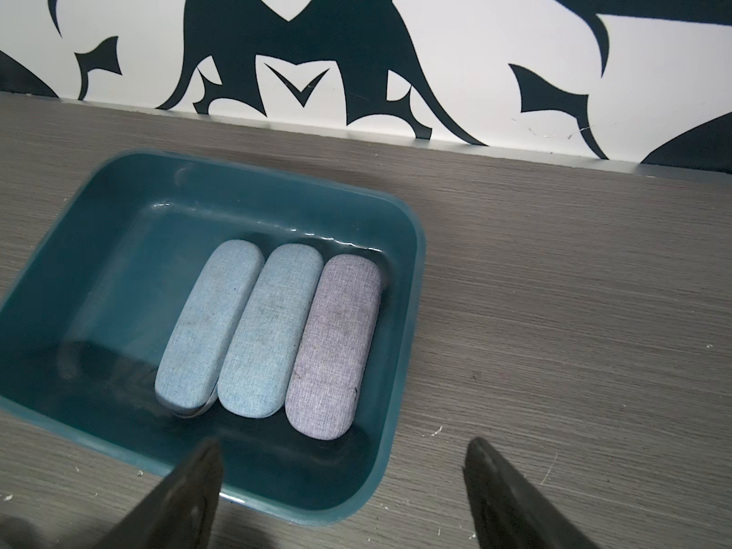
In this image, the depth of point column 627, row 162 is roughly 16.1 inches.
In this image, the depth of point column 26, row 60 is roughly 17.3 inches.
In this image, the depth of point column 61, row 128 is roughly 17.8 inches.
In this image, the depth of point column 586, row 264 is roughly 13.4 inches.
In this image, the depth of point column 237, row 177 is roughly 12.1 inches.
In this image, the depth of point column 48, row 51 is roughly 16.6 inches.
